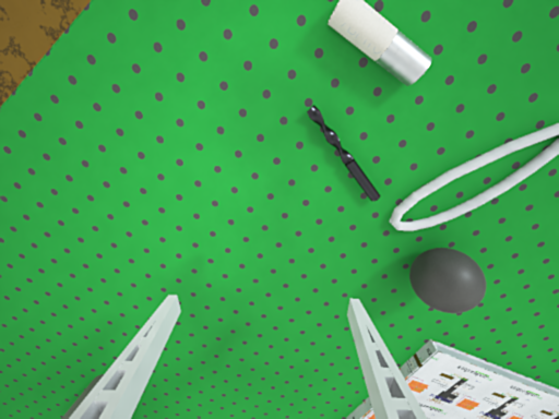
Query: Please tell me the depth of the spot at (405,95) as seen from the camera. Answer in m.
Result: 0.129 m or so.
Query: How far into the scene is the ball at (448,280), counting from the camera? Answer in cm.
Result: The camera is 13.6 cm from the ball at (448,280).
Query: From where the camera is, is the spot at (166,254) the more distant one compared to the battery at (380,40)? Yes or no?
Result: yes
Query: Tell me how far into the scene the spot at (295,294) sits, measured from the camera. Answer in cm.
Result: The spot at (295,294) sits about 18.7 cm away.
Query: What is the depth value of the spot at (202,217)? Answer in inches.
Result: Around 6.4 in.
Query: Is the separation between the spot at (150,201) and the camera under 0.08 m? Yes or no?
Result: no
